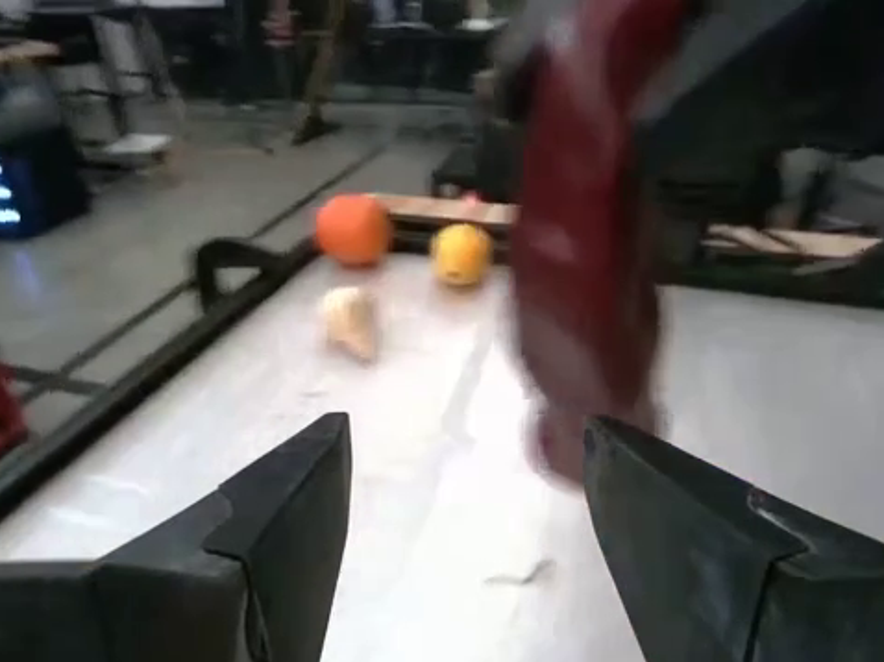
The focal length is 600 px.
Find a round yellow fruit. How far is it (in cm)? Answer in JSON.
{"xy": [461, 246], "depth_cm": 55.7}
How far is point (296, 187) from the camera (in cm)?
360.6
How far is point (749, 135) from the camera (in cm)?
11.7
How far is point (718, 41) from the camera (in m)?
0.100
